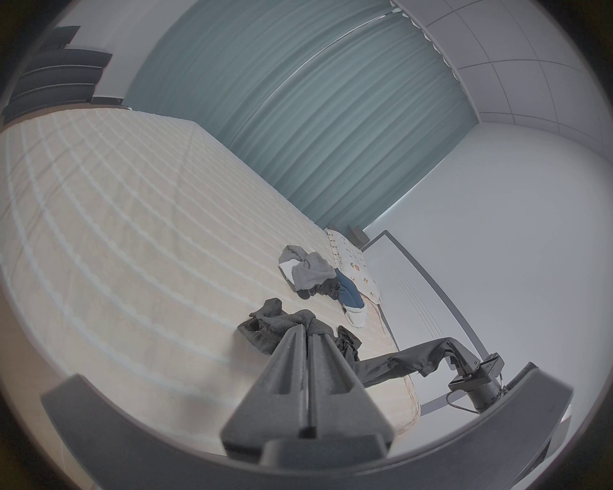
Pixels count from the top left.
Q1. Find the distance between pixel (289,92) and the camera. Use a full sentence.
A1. Measured from the camera, pixel (289,92) is 1.153 m away.

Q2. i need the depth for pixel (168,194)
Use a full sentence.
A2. The picture puts pixel (168,194) at a depth of 0.397 m.

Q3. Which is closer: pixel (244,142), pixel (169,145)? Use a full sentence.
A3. Weighing pixel (244,142) against pixel (169,145) for camera distance, the nearer is pixel (169,145).

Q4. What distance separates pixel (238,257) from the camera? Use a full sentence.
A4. The camera sees pixel (238,257) at a depth of 0.477 m.

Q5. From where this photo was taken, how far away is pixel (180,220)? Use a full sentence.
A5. In camera coordinates, pixel (180,220) has a depth of 0.386 m.

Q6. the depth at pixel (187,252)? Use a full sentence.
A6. Pixel (187,252) sits 0.348 m from the camera.

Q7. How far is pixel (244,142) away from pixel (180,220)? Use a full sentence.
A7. The 3D distance between pixel (244,142) and pixel (180,220) comes to 1.353 m.

